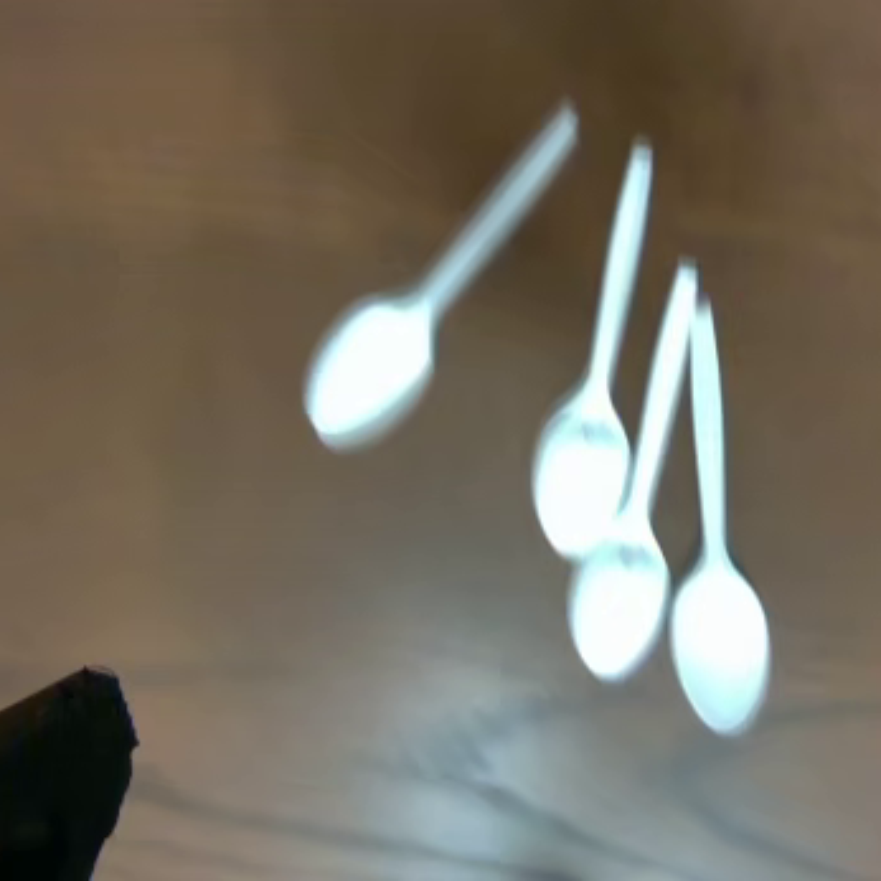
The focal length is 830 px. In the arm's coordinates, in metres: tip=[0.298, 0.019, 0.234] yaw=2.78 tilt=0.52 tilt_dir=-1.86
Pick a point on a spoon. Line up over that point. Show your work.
Spoon: pixel (620, 577)
Going straight down, the gripper lands at: (526, 545)
Gap right in the picture ~ 0.038 m
Gap up in the picture ~ -0.012 m
Picture right, in the arm's axes = (cos(yaw), sin(yaw)) = (cos(2.78), sin(2.78)) = (-0.935, 0.354)
Picture up, in the arm's axes = (-sin(yaw), cos(yaw)) = (-0.354, -0.935)
Move = gap right * picture right + gap up * picture up = 0.038 * (-0.935, 0.354) + (-0.012) * (-0.354, -0.935) = (-0.031, 0.025) m
Target = tip + move = (0.298, 0.019) + (-0.031, 0.025) = (0.267, 0.044) m
Length of the move = sqrt((-0.031)**2 + 0.025**2) = 0.040 m
Already lined up (within 0.02 m)? 0.040 >= 0.02, so no
